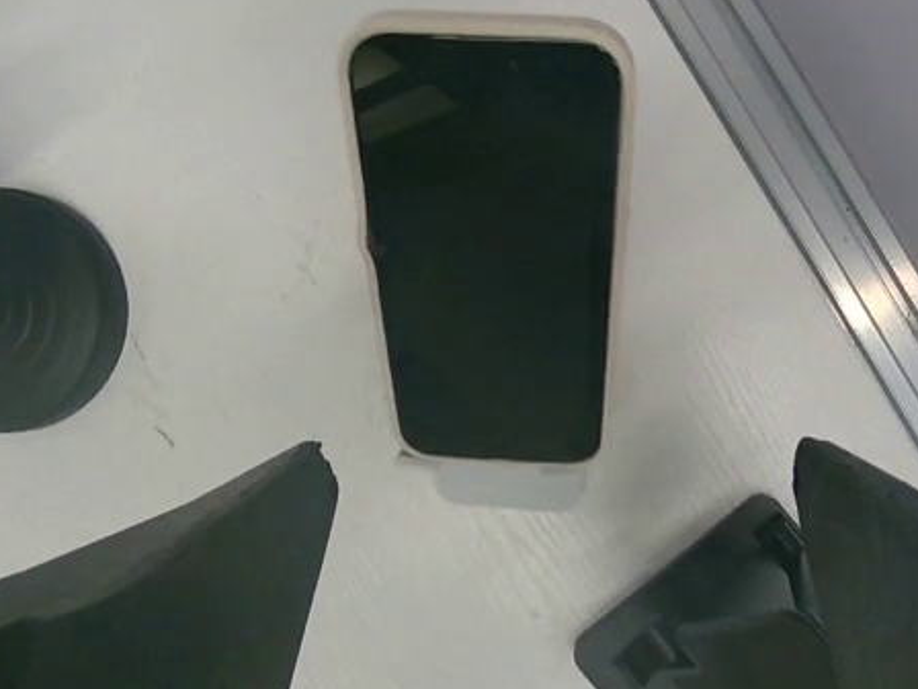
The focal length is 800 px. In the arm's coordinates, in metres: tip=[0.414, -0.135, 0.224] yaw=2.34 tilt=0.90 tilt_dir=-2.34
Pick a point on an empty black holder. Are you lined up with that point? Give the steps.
Empty black holder: at (701, 649)
Spot straight below the gripper: (585, 421)
Error right in the image ≈ 0.039 m
Error up in the image ≈ -0.080 m
Image right, in the arm's axes = (cos(yaw), sin(yaw)) = (cos(2.34), sin(2.34)) = (-0.696, 0.718)
Image up, in the arm's axes = (-sin(yaw), cos(yaw)) = (-0.718, -0.696)
Move = error right × image right + error up × image up = 0.039 × (-0.696, 0.718) + (-0.080) × (-0.718, -0.696) = (0.030, 0.084) m
New position = tip + move = (0.414, -0.135) + (0.030, 0.084) = (0.444, -0.051) m
Distance to move = √(0.030² + 0.084²) = 0.089 m
Lined up (within 0.02 m)? 0.089 ≥ 0.02, so no
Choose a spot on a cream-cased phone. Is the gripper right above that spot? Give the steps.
Cream-cased phone: at (486, 249)
Spot straight below the gripper: (585, 421)
Error right in the image ≈ -0.027 m
Error up in the image ≈ 0.051 m
Image right, in the arm's axes = (cos(yaw), sin(yaw)) = (cos(2.34), sin(2.34)) = (-0.696, 0.718)
Image up, in the arm's axes = (-sin(yaw), cos(yaw)) = (-0.718, -0.696)
Move = error right × image right + error up × image up = -0.027 × (-0.696, 0.718) + 0.051 × (-0.718, -0.696) = (-0.018, -0.055) m
New position = tip + move = (0.414, -0.135) + (-0.018, -0.055) = (0.396, -0.190) m
Distance to move = √((-0.018)² + (-0.055)²) = 0.058 m
Lined up (within 0.02 m)? 0.058 ≥ 0.02, so no
